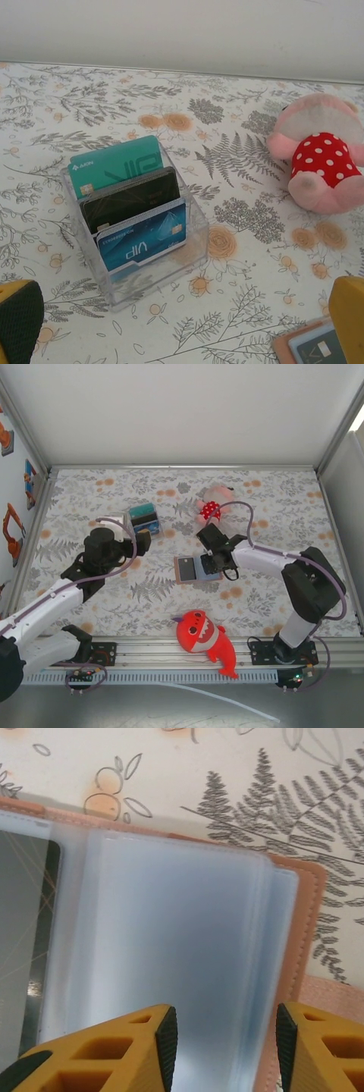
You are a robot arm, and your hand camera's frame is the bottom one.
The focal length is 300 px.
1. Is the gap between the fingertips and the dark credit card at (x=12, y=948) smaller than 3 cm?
Nope
